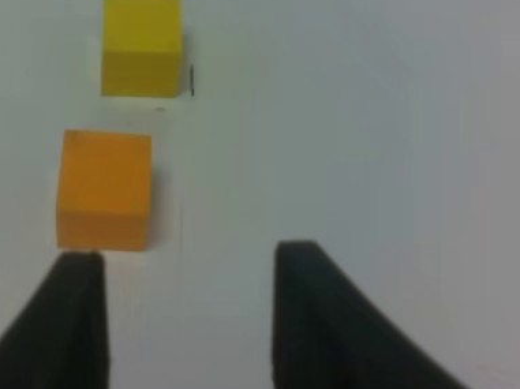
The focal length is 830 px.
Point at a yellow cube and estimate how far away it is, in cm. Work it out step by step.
Location: (141, 19)
Edges: (104, 43), (182, 45)
Size in pixels = √((182 − 104)² + (45 − 43)²) = 78 px
Real size ≈ 3.9 cm
Distance = focal length × real size ÷ size in pixels = 830 × 3.9 ÷ 78 = 41.5 cm
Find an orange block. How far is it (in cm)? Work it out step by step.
Location: (104, 194)
Edges: (101, 249), (107, 133)
Size in pixels = √((107 − 101)² + (249 − 133)²) = 116 px
Real size ≈ 5.3 cm
Distance = focal length × real size ÷ size in pixels = 830 × 5.3 ÷ 116 = 37.9 cm
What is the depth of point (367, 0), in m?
0.507
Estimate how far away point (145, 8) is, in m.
0.431
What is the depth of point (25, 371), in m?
0.085
